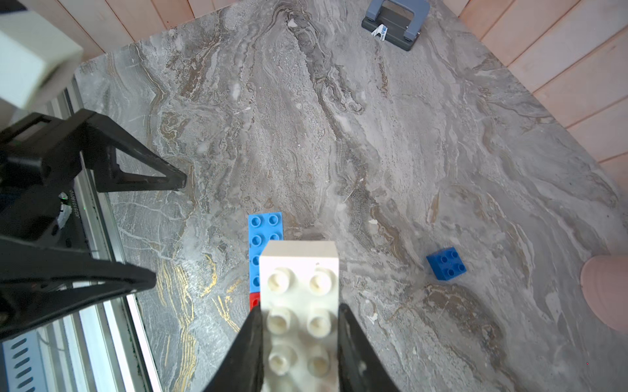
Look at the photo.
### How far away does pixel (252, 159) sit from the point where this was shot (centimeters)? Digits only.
34.8

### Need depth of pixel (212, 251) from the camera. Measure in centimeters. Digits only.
30.8

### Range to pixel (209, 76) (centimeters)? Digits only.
39.3

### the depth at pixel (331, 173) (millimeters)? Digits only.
343

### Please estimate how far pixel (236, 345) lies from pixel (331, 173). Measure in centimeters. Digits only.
28.9

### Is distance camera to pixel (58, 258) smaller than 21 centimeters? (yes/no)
yes

